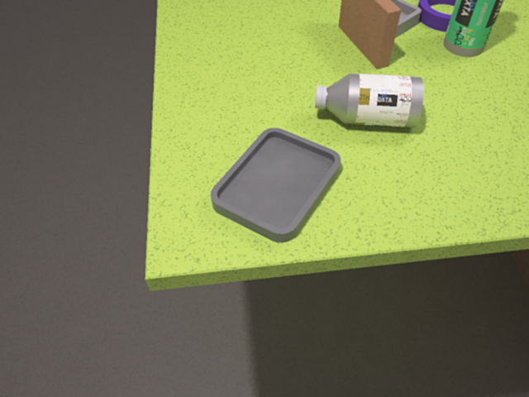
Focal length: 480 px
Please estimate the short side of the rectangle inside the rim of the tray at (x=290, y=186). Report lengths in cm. 9.7
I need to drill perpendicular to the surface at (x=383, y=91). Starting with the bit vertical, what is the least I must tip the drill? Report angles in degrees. 30
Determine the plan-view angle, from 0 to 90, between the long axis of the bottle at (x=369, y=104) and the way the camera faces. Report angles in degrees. 83
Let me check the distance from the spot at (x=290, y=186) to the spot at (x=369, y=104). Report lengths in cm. 14.8
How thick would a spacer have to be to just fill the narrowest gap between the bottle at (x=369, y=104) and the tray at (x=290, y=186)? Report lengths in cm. 5.1
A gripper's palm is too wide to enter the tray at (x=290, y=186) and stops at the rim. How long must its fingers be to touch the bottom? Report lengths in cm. 1.0
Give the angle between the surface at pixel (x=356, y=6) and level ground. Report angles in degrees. 90
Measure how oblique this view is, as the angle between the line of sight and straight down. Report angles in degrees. 39
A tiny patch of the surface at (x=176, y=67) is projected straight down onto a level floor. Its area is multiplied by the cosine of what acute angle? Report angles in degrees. 0
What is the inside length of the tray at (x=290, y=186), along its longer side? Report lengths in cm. 13.2
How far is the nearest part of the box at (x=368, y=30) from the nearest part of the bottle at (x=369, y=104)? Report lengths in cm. 8.0
